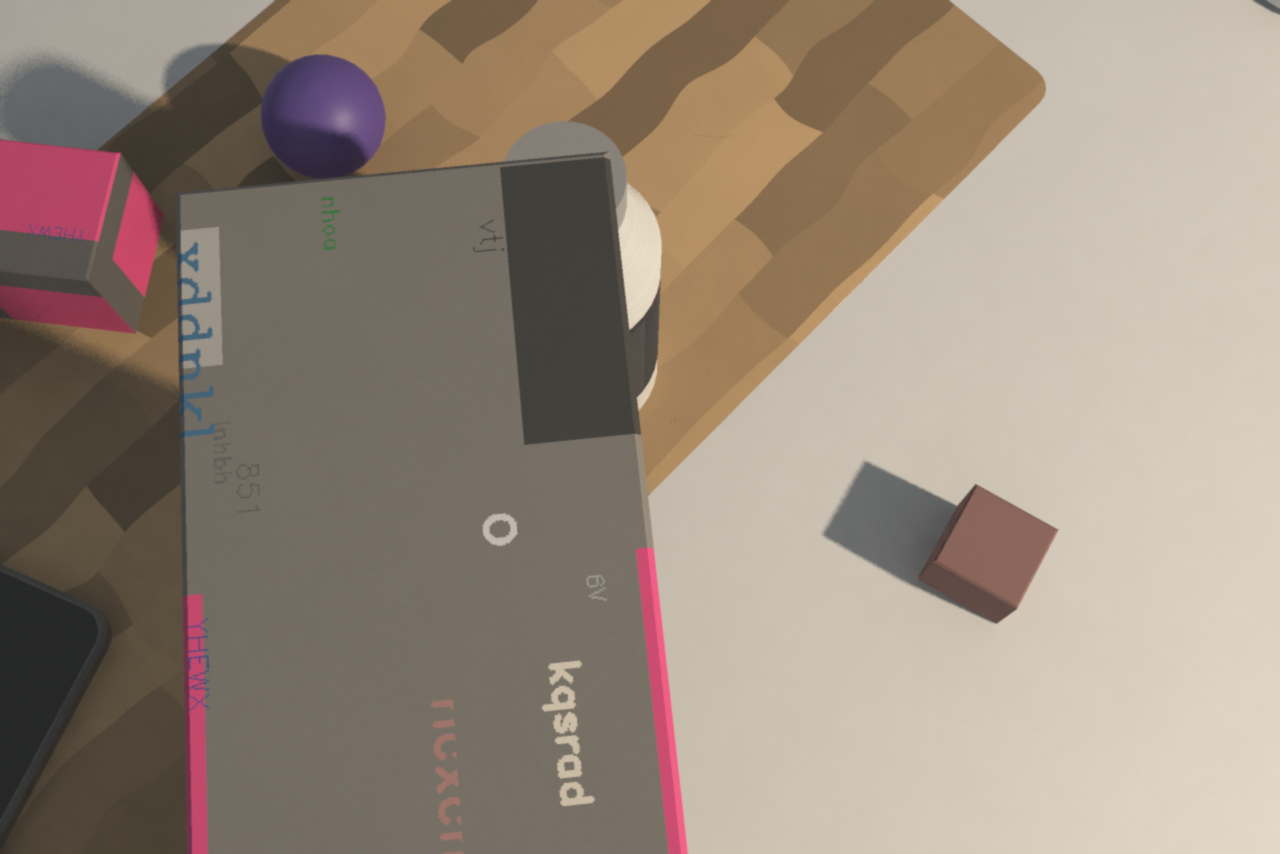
What is the depth value of the block at x=988, y=554, in centimetres? Tell me briefly.
Depth: 43.8 cm.

If I'm looking through this camera, how far away is the ball at x=323, y=116, in centimetres? Tell me briefly.
Around 46.8 cm.

closest to cam between point x=559, y=149 and point x=85, y=234? Answer in a sentence.
Point x=559, y=149 is closer.

Find the depth of point x=282, y=562. Report lengths in centimetres. Tell me briefly.
Roughly 17.7 cm from the viewpoint.

What's farther from the viewpoint: point x=65, y=429 or point x=546, y=757? Answer in a sentence.
It's point x=65, y=429.

